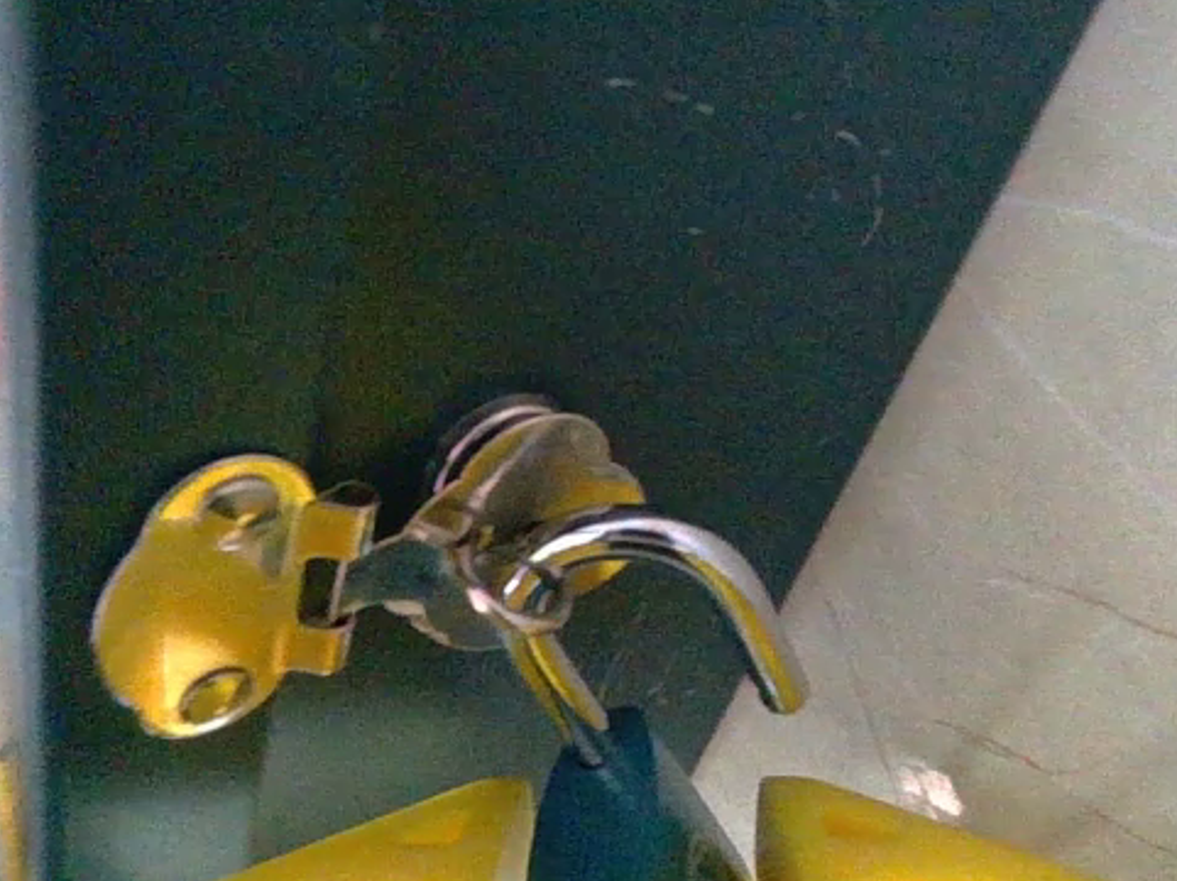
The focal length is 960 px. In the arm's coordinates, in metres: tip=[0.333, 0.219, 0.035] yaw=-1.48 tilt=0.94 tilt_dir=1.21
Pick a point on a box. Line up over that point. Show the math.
Box: at (468, 170)
Going straight down, the gripper lands at: (816, 760)
Gap right in the picture ≈ 0.018 m (measured in the arm's xy plane; from this camera angle, the point appears left of the landing spot)
Gap up in the picture ≈ 0.056 m
Picture right, in the arm's axes = (cos(yaw), sin(yaw)) = (cos(-1.48), sin(-1.48)) = (0.091, -0.996)
Picture up, in the arm's axes = (-sin(yaw), cos(yaw)) = (0.996, 0.091)
Move = gap right × picture right + gap up × picture up = 0.018 × (0.091, -0.996) + 0.056 × (0.996, 0.091) = (0.057, -0.013) m
New position = tip + move = (0.333, 0.219) + (0.057, -0.013) = (0.390, 0.206) m
Distance to move = √(0.057² + (-0.013)²) = 0.058 m
Already lined up (within 0.02 m)? 0.058 ≥ 0.02, so no
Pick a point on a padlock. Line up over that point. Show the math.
Padlock: at (683, 561)
Going straight down, the gripper lands at: (816, 760)
Gap right in the picture ≈ 0.018 m (measured in the arm's xy plane; from this camera angle, the point appears left of the landing spot)
Gap up in the picture ≈ 0.031 m
Picture right, in the arm's axes = (cos(yaw), sin(yaw)) = (cos(-1.48), sin(-1.48)) = (0.091, -0.996)
Picture up, in the arm's axes = (-sin(yaw), cos(yaw)) = (0.996, 0.091)
Move = gap right × picture right + gap up × picture up = 0.018 × (0.091, -0.996) + 0.031 × (0.996, 0.091) = (0.033, -0.015) m
New position = tip + move = (0.333, 0.219) + (0.033, -0.015) = (0.366, 0.204) m
Distance to move = √(0.033² + (-0.015)²) = 0.036 m
Already lined up (within 0.02 m)? 0.036 ≥ 0.02, so no
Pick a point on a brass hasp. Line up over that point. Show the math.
Brass hasp: at (223, 598)
Going straight down, the gripper lands at: (816, 760)
Gap right in the picture ≈ 0.003 m
Gap up in the picture ≈ 0.029 m
Picture right, in the arm's axes = (cos(yaw), sin(yaw)) = (cos(-1.48), sin(-1.48)) = (0.091, -0.996)
Picture up, in the arm's axes = (-sin(yaw), cos(yaw)) = (0.996, 0.091)
Move = gap right × picture right + gap up × picture up = 0.003 × (0.091, -0.996) + 0.029 × (0.996, 0.091) = (0.029, 0.000) m
New position = tip + move = (0.333, 0.219) + (0.029, 0.000) = (0.362, 0.219) m
Distance to move = √(0.029² + 0.000²) = 0.029 m
Already lined up (within 0.02 m)? 0.029 ≥ 0.02, so no
